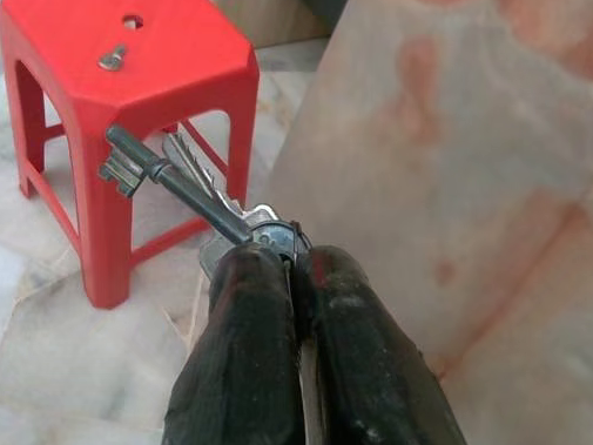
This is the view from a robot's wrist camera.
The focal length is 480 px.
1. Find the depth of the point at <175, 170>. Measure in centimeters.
about 11.9 centimeters
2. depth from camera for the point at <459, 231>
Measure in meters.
about 0.176 meters
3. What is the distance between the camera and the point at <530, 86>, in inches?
about 5.5 inches
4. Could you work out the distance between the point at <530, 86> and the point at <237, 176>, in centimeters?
about 71.9 centimeters
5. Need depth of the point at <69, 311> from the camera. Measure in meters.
about 0.777 meters
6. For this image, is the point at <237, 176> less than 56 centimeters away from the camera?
no
